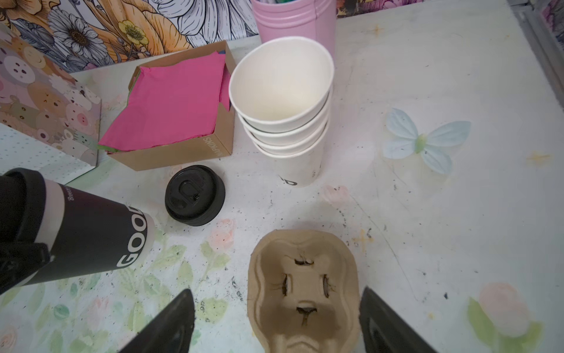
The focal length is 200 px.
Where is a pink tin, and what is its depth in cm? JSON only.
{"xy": [293, 21], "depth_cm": 22.1}
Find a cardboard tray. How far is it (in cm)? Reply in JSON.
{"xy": [183, 153], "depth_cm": 34.0}
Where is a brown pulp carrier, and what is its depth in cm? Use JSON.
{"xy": [265, 254], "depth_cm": 21.4}
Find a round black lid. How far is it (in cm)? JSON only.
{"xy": [194, 196], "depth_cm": 29.8}
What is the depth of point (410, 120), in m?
0.298
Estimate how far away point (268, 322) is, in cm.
19.8
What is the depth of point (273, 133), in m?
0.168
